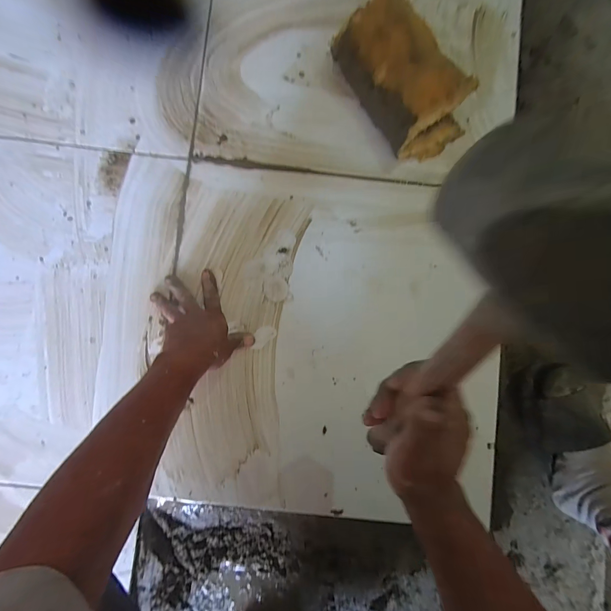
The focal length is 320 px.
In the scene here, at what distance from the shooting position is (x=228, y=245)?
1.599ft

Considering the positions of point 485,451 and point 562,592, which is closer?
point 485,451

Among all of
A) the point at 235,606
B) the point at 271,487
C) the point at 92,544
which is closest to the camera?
the point at 92,544

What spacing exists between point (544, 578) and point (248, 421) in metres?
0.539

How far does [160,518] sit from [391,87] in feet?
2.291

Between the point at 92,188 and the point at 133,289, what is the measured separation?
0.166 m

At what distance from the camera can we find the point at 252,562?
1.692ft

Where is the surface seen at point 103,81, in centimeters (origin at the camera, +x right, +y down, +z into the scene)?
(-31.4, -34.9, 48.9)

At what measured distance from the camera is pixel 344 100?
1.618 ft

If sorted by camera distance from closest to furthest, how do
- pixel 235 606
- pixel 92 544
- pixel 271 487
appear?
1. pixel 92 544
2. pixel 271 487
3. pixel 235 606

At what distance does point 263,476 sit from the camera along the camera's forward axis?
473 mm

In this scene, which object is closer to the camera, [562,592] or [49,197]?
[49,197]

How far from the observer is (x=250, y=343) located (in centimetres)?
47.2

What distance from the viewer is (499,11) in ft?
1.691

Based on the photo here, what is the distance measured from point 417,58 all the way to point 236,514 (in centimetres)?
69.9

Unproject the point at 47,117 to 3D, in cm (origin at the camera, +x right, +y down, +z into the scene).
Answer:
(-39.7, -29.1, 48.7)

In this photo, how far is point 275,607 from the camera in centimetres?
51.2

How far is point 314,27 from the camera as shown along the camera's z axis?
0.500 metres

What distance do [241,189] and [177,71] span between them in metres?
0.216

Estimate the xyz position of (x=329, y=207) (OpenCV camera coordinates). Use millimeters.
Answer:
(36, -150, 487)

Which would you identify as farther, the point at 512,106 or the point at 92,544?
the point at 512,106

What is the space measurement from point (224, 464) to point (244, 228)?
34.7cm

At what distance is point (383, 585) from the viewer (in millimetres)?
507
